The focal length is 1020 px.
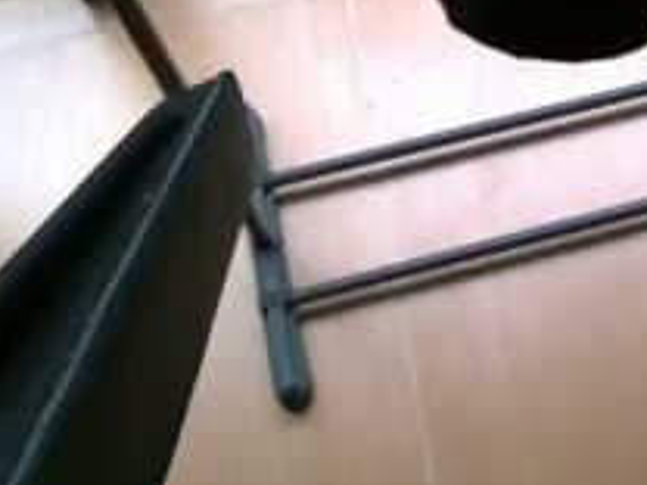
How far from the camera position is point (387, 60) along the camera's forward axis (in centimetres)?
142.9

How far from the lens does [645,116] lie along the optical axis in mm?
1312

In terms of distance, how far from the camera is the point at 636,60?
1.35m

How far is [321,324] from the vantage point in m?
1.28

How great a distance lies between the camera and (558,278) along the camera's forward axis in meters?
1.24

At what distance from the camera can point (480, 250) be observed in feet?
4.17

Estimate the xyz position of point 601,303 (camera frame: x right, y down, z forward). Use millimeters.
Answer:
(340, 77, 1217)

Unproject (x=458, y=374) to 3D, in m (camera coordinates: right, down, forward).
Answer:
(0.163, 0.157, 1.221)

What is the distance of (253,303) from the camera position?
131.0cm

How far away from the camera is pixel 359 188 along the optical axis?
135.4 cm

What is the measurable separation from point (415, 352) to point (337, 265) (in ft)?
0.51

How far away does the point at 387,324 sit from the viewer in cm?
126.3

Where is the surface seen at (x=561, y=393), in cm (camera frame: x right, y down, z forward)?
(28.0, 17.9, 118.4)
